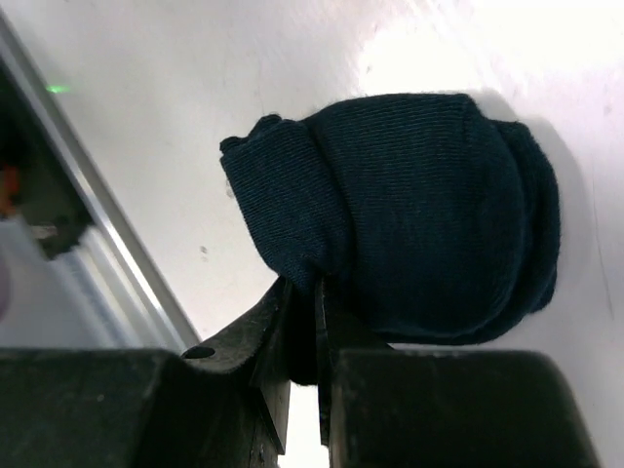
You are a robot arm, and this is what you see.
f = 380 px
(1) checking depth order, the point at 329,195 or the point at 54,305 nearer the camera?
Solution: The point at 329,195, it seems.
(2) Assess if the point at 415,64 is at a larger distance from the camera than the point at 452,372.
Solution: yep
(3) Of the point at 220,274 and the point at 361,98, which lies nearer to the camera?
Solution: the point at 361,98
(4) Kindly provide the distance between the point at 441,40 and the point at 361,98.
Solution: Around 1.1 inches.
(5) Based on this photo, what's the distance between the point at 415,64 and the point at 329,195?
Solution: My estimate is 1.9 inches.
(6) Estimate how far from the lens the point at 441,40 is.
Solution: Around 4.5 inches.
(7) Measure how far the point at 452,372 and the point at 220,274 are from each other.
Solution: Somewhere around 6.9 inches.
